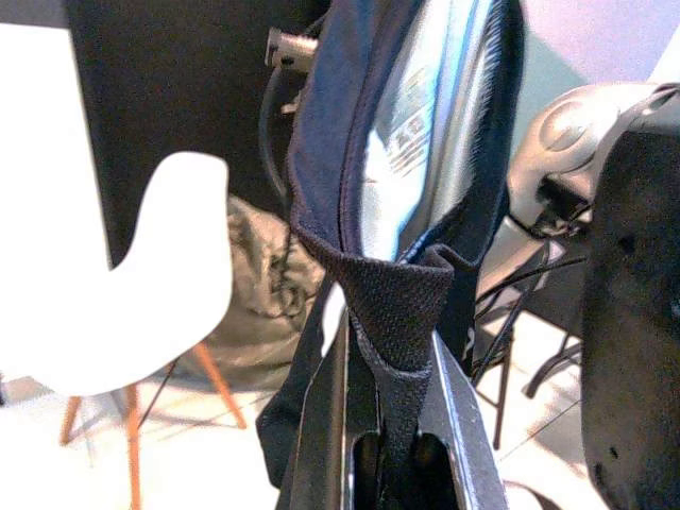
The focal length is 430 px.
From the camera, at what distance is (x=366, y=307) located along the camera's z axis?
67mm

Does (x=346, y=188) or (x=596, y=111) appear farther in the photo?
(x=596, y=111)

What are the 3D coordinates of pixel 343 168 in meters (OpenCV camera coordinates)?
(0.000, -0.019, 0.097)

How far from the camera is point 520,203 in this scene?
304 millimetres

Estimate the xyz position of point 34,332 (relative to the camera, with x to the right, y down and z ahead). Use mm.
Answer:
(-632, 164, 875)

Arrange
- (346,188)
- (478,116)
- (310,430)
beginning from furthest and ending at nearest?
(478,116) > (346,188) > (310,430)

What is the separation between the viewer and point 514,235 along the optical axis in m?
0.31

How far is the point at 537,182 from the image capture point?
0.953 feet

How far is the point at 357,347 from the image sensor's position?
0.07 meters

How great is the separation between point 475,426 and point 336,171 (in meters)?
0.06

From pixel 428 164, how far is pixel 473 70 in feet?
0.10

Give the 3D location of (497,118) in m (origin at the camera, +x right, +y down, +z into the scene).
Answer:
(0.048, -0.042, 0.133)

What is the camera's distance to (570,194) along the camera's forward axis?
0.910ft

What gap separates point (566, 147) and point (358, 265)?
0.26 metres

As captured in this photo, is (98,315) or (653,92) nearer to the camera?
(653,92)

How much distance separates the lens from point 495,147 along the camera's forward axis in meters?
0.14

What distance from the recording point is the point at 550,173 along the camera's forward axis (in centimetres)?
28.0

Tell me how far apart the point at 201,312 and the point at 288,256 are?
334 mm

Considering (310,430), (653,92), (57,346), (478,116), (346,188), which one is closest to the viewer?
(310,430)

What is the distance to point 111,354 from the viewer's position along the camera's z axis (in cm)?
84.0

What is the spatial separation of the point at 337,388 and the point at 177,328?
35.55 inches

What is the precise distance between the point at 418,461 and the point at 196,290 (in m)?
0.96

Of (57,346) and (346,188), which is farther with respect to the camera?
(57,346)
